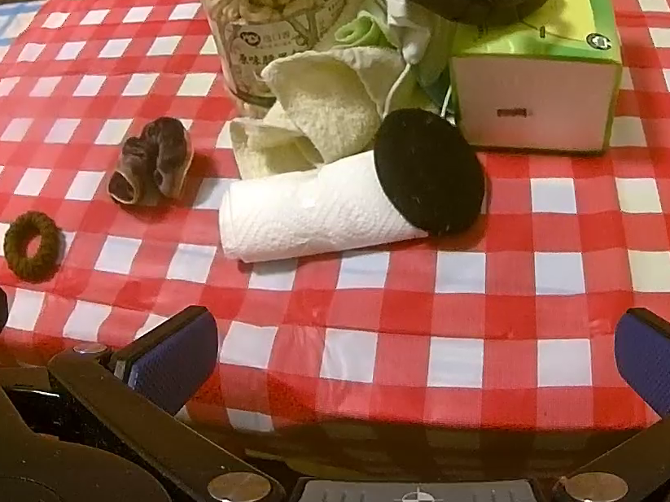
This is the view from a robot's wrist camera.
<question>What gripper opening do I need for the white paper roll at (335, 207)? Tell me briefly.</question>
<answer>Best guess: 4.8 cm.</answer>
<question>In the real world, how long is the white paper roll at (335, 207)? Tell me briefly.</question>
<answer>About 9.7 cm.</answer>
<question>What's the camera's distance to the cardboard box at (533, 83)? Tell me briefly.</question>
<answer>About 34.1 cm from the camera.</answer>
